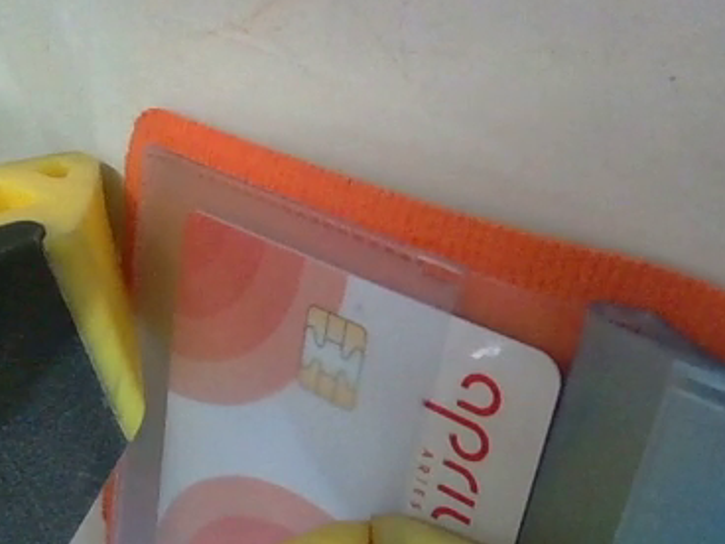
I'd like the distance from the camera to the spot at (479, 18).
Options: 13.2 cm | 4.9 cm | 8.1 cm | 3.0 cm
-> 8.1 cm
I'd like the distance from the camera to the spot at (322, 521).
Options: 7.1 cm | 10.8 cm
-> 10.8 cm
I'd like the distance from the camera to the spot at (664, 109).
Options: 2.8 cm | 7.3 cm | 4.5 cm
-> 7.3 cm
